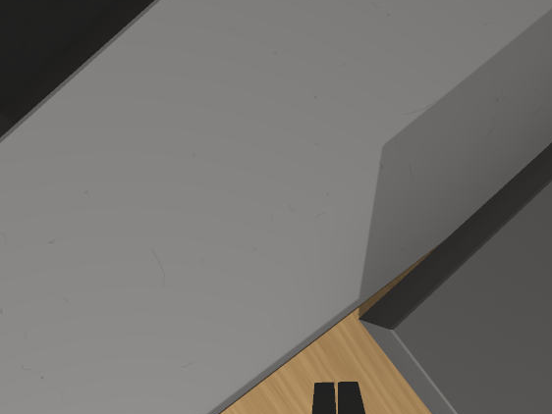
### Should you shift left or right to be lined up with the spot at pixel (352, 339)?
Right

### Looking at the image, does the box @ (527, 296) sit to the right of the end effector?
Yes

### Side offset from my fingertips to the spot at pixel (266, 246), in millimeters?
22 mm to the left

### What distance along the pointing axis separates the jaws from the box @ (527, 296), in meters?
0.078 m

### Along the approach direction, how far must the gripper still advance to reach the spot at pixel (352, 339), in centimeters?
8.3 cm

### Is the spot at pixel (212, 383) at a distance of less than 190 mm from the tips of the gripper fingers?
Yes

